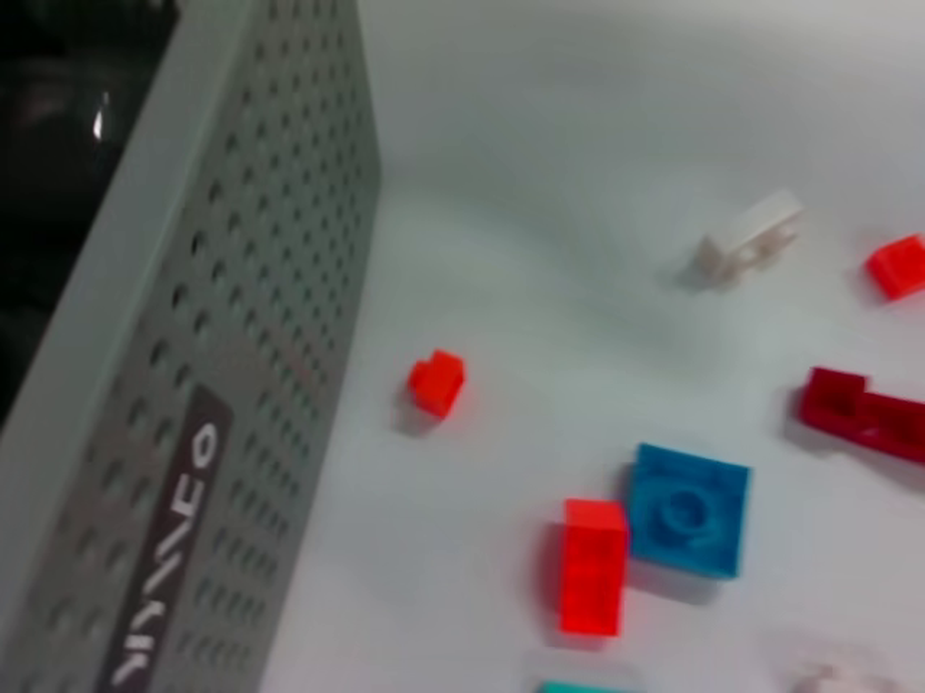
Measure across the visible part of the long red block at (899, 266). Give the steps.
True size ≈ 1.6 cm
Opposite edges: (890, 245), (910, 293)
Size in the image = √((910 - 890)² + (293 - 245)²) = 52 px
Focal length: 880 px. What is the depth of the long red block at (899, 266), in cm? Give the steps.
Distance = focal length · true size / size in the image = 880 · 1.6 / 52 = 27.1 cm
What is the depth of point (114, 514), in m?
0.13
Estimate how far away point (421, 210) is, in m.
0.30
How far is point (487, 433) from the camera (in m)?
0.27
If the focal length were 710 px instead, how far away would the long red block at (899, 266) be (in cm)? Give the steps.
Distance = focal length · true size / size in the image = 710 · 1.6 / 52 = 21.8 cm
